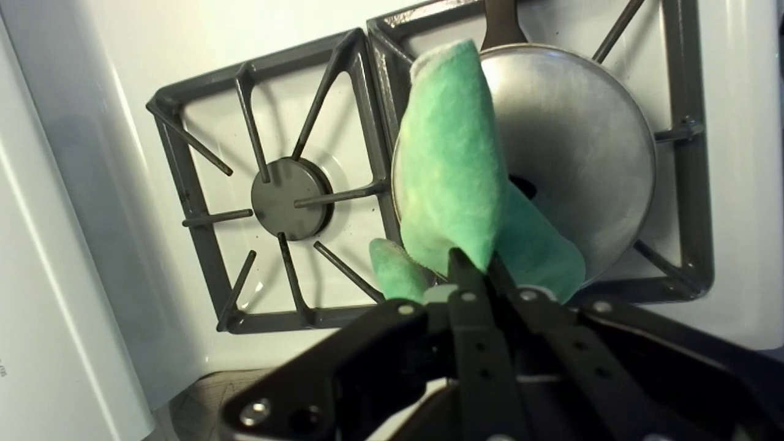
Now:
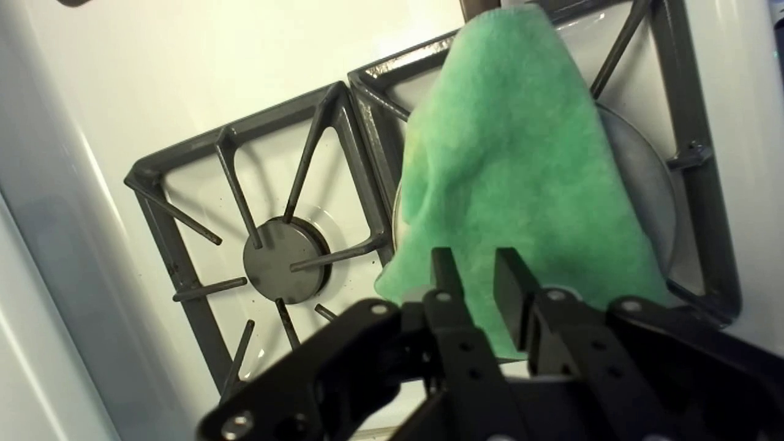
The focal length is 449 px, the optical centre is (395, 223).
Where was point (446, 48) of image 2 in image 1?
[462, 3]
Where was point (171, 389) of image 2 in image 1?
[173, 310]
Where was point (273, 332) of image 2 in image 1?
[273, 268]
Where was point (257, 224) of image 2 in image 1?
[267, 161]
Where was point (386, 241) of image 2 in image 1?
[386, 187]
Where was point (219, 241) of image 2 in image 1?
[230, 172]
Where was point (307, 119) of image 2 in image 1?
[324, 63]
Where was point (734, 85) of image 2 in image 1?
[733, 64]
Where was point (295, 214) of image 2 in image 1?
[303, 155]
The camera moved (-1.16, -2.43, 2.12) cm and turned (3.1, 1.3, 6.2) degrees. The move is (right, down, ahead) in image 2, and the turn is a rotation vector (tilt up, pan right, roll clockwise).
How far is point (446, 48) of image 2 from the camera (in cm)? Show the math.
Same point in image 1: (462, 3)
Lens distortion: small
Corrected for the turn = (462, 3) rotated by (-3.1, -1.3, -6.2) degrees = (428, 28)
Disparity in y = 28 - 48 = -20 px
Pixels from centre = 28 - 223 = -195 px
Depth = (focal length * move down - pixels from centre * move ahead) / disparity = (449 * (-2.43) - (-195) * 2.12) / (-20) = (-1091.07 - (-413.4)) / (-20) = -677.67 / (-20) = 33.9 cm
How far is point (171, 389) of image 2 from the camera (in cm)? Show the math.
Same point in image 1: (173, 310)
Lens distortion: small
Corrected for the turn = (173, 310) rotated by (-3.1, -1.3, -6.2) degrees = (169, 361)
Disparity in y = 361 - 389 = -28 px
Pixels from centre = 361 - 223 = 138 px
Depth = (focal length * move down - pixels from centre * move ahead) / disparity = (449 * (-2.43) - 138 * 2.12) / (-28) = (-1091.07 - 292.56) / (-28) = -1383.63 / (-28) = 49.4 cm
